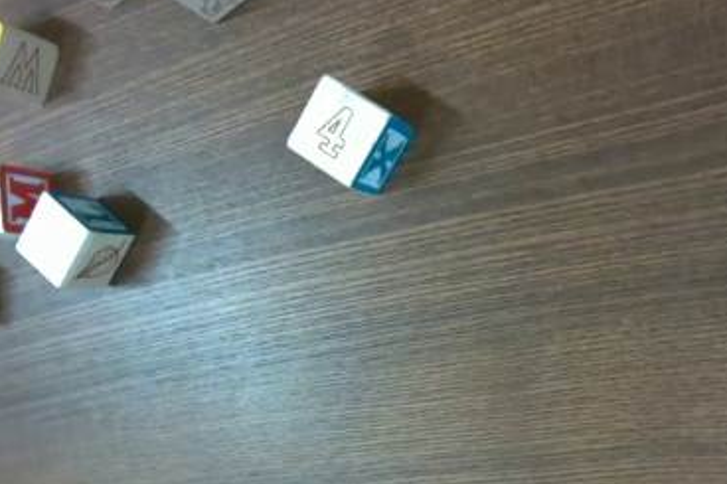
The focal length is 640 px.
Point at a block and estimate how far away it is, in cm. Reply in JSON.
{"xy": [350, 137], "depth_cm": 22.8}
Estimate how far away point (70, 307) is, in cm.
30.9
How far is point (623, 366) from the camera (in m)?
0.24
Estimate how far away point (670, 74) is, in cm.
22.3
